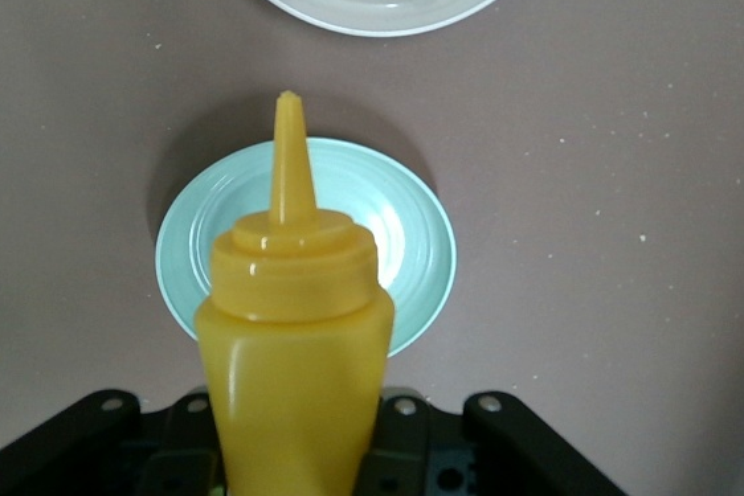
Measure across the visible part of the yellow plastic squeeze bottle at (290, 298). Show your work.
Actual span ~ 3.7 cm
Edges: (211, 284), (392, 317)
Apparent span = sqrt((392 - 211)**2 + (317 - 284)**2) = 184 px
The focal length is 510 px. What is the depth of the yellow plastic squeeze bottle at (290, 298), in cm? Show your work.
Depth = focal length * actual span / apparent span = 510 * 3.7 / 184 = 10.3 cm
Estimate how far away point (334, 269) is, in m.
0.098
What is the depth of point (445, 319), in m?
0.405
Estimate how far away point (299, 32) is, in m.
0.292
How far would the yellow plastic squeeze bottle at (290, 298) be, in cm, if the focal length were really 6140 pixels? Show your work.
Depth = focal length * actual span / apparent span = 6140 * 3.7 / 184 = 123.5 cm
